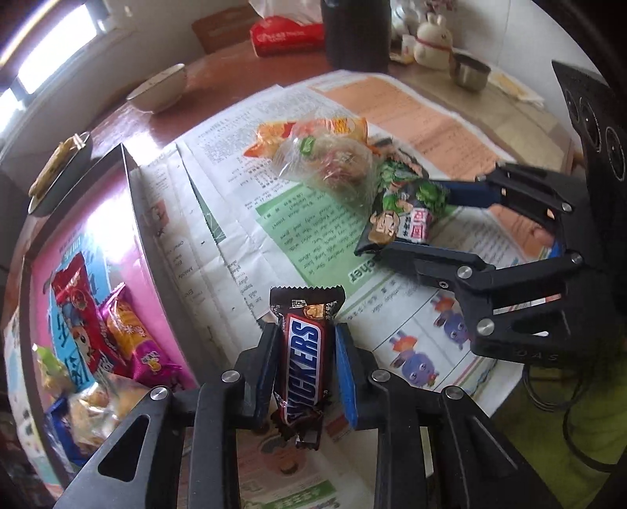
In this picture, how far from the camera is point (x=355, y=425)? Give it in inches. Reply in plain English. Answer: The range from the camera to point (x=355, y=425) is 2.5 in.
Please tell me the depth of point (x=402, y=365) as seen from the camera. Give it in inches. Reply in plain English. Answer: Along the camera's viewing axis, point (x=402, y=365) is 4.9 in out.
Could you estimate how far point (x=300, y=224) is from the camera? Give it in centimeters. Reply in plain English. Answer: The z-distance from the camera to point (x=300, y=224) is 16.7 cm.
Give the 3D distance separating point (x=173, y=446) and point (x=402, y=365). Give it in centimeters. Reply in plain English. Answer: Point (x=173, y=446) and point (x=402, y=365) are 12.0 cm apart.
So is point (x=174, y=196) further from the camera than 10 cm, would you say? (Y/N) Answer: Y
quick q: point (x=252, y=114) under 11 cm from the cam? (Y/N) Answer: N
